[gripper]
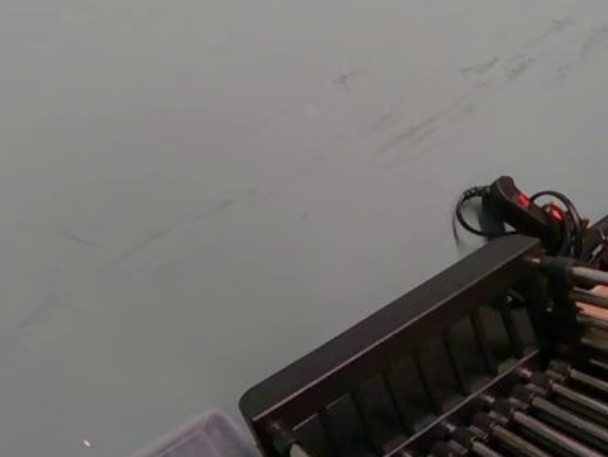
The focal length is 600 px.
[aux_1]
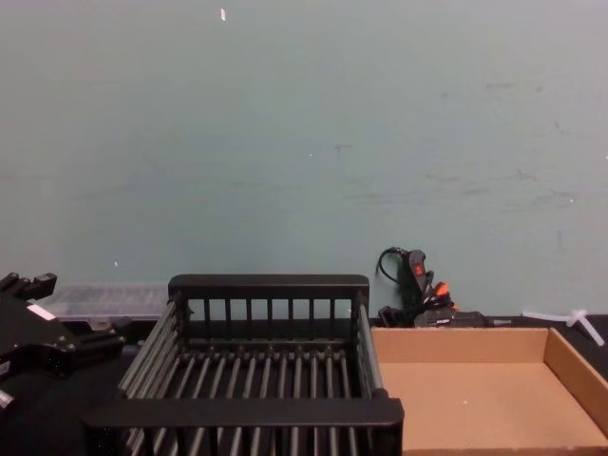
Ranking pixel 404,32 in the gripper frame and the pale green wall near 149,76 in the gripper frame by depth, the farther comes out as pixel 404,32 in the gripper frame.
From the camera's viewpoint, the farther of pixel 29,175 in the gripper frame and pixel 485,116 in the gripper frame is pixel 485,116 in the gripper frame.
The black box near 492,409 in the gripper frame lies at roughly 40 cm from the camera.
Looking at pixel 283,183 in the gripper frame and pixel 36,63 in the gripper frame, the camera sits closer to pixel 36,63 in the gripper frame.
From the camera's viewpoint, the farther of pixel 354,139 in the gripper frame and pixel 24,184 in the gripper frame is pixel 354,139 in the gripper frame.
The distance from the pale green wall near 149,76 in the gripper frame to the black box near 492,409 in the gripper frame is 31 cm.
